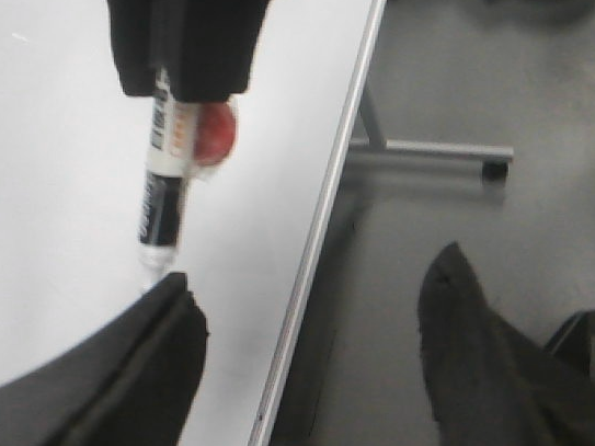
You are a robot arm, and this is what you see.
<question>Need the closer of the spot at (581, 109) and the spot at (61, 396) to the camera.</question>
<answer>spot at (61, 396)</answer>
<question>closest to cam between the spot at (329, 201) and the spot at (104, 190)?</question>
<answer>spot at (104, 190)</answer>
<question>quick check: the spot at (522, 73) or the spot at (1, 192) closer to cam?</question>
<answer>spot at (1, 192)</answer>
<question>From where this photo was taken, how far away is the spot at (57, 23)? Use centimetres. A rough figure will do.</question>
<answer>36</answer>
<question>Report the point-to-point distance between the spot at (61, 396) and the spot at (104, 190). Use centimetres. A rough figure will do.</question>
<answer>33</answer>
